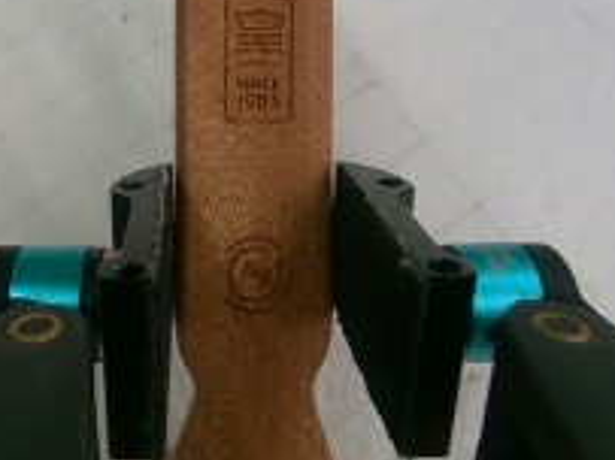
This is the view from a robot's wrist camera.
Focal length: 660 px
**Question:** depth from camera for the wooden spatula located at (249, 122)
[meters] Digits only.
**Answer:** 0.087

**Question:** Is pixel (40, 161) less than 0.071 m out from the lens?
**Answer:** nope

